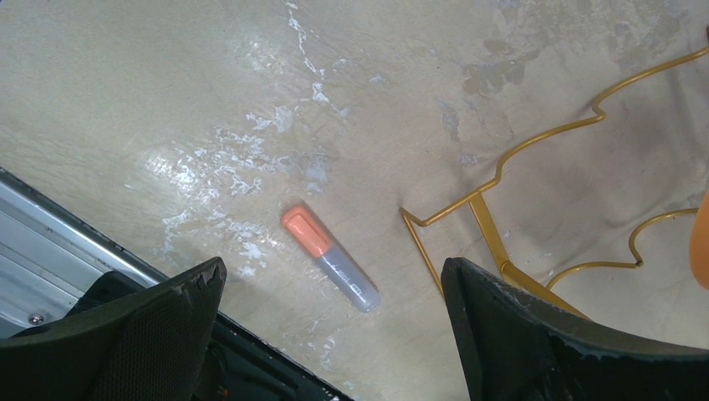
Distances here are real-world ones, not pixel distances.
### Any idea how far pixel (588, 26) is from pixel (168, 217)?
The actual distance between pixel (588, 26) and pixel (168, 217) is close to 392 millimetres.

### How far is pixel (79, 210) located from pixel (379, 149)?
The vector from pixel (79, 210) to pixel (379, 149) has a length of 241 millimetres.

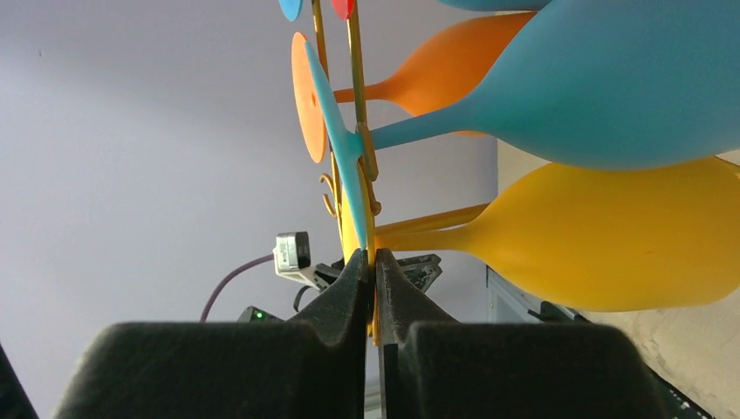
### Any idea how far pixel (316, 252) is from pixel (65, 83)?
The actual distance between pixel (316, 252) and pixel (65, 83) is close to 467 millimetres.

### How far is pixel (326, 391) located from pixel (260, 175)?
The vector from pixel (326, 391) to pixel (260, 175) has a length of 644 millimetres.

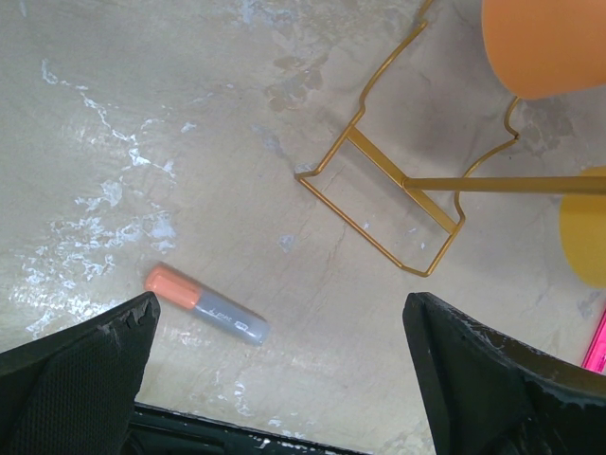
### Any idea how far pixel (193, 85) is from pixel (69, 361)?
The actual distance between pixel (193, 85) and pixel (69, 361) is close to 297 millimetres.

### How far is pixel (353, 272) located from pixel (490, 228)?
The vector from pixel (353, 272) to pixel (490, 228) has a length of 176 millimetres.

